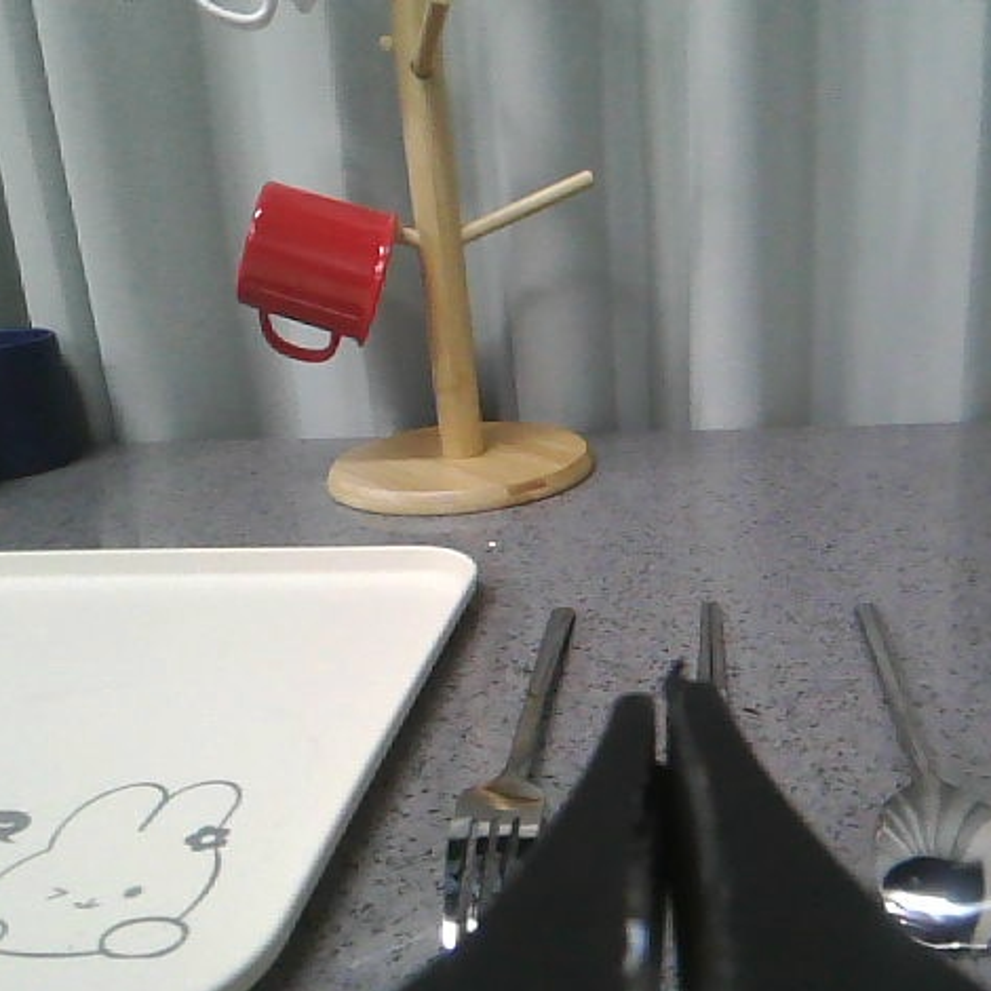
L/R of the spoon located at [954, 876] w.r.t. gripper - Right
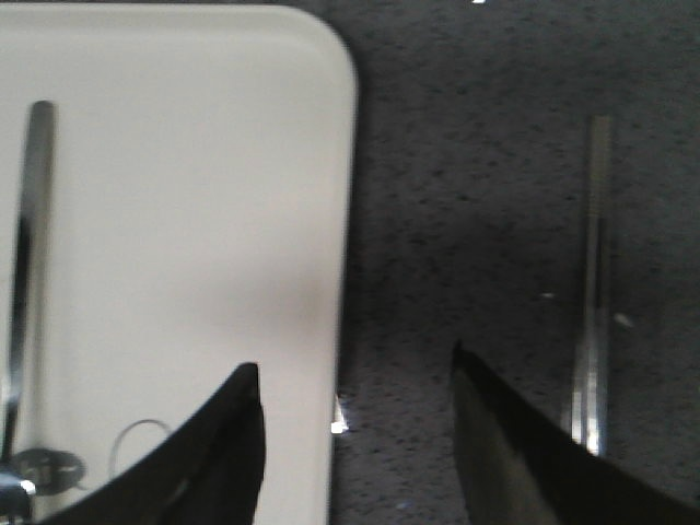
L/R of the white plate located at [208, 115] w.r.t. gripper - Left
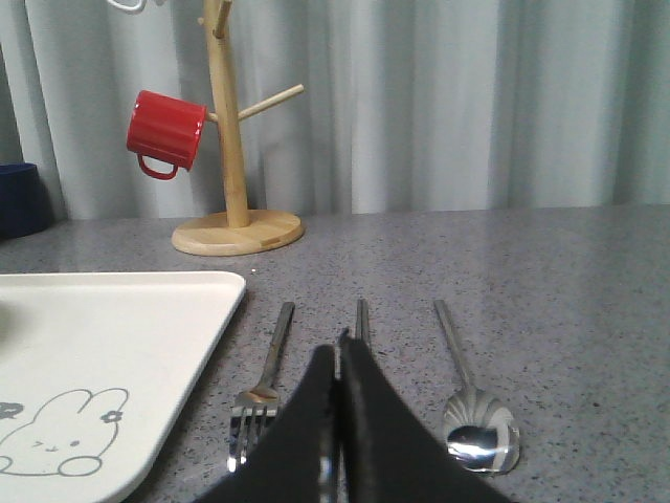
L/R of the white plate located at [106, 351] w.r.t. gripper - Left
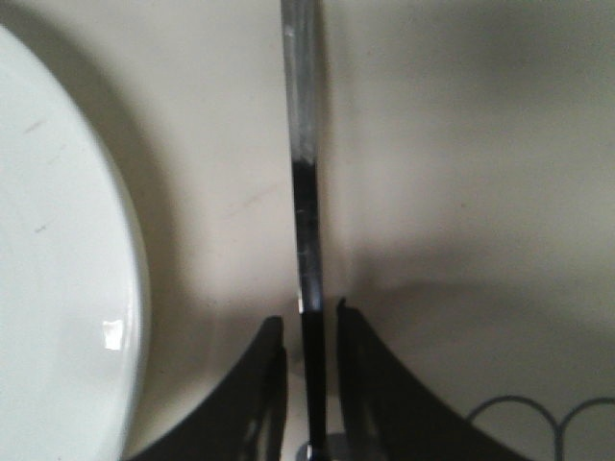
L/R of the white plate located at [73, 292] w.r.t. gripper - Left
